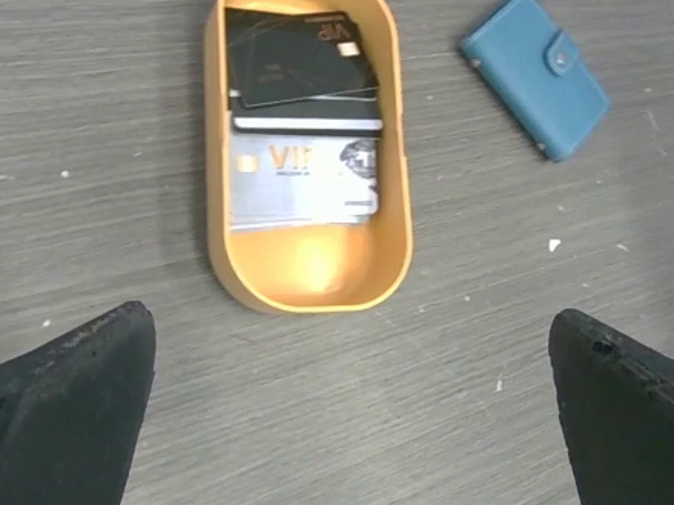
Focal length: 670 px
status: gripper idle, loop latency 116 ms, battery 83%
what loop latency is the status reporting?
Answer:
The loop latency is 116 ms.
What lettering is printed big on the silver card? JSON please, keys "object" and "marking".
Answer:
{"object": "silver card", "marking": "VIP"}
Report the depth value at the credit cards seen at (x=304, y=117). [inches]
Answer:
around 14.0 in
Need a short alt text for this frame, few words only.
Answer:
Cards in an orange tray, blue wallet nearby
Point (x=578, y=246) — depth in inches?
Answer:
around 17.9 in
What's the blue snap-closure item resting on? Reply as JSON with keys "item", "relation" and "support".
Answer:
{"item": "blue snap-closure item", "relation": "on", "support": "grey surface"}
